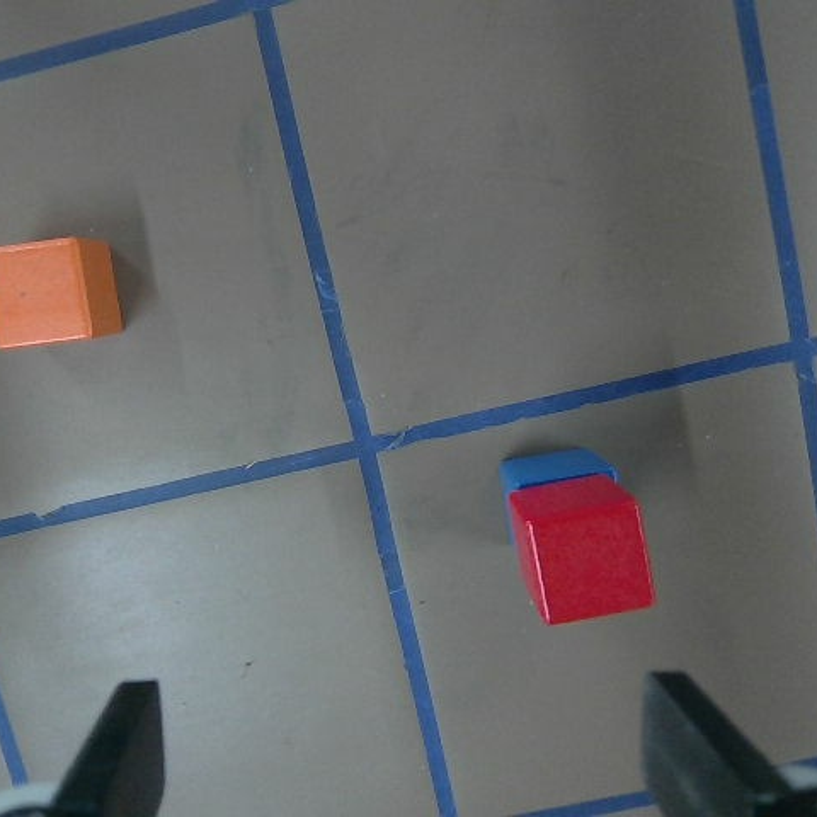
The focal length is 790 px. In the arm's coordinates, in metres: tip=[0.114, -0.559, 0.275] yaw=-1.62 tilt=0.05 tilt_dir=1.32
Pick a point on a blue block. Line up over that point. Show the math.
Blue block: at (523, 472)
Going straight down, the gripper lands at: (389, 471)
Gap right in the picture ≈ 0.069 m
Gap up in the picture ≈ 0.004 m
Picture right, in the arm's axes = (cos(yaw), sin(yaw)) = (cos(-1.62), sin(-1.62)) = (-0.049, -0.999)
Picture up, in the arm's axes = (-sin(yaw), cos(yaw)) = (0.999, -0.049)
Move = gap right · picture right + gap up · picture up = 0.069 · (-0.049, -0.999) + 0.004 · (0.999, -0.049) = (0.001, -0.069) m
Goal = tip + move = (0.114, -0.559) + (0.001, -0.069) = (0.115, -0.628) m
Distance to move = √(0.001² + (-0.069)²) = 0.069 m
Already lined up (within 0.02 m)? 0.069 ≥ 0.02, so no
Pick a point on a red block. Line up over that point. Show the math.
Red block: at (579, 531)
Going straight down, the gripper lands at: (389, 471)
Gap right in the picture ≈ 0.081 m
Gap up in the picture ≈ -0.010 m
Picture right, in the arm's axes = (cos(yaw), sin(yaw)) = (cos(-1.62), sin(-1.62)) = (-0.049, -0.999)
Picture up, in the arm's axes = (-sin(yaw), cos(yaw)) = (0.999, -0.049)
Move = gap right · picture right + gap up · picture up = 0.081 · (-0.049, -0.999) + (-0.010) · (0.999, -0.049) = (-0.014, -0.080) m
Goal = tip + move = (0.114, -0.559) + (-0.014, -0.080) = (0.100, -0.639) m
Distance to move = √((-0.014)² + (-0.080)²) = 0.081 m
Already lined up (within 0.02 m)? 0.081 ≥ 0.02, so no
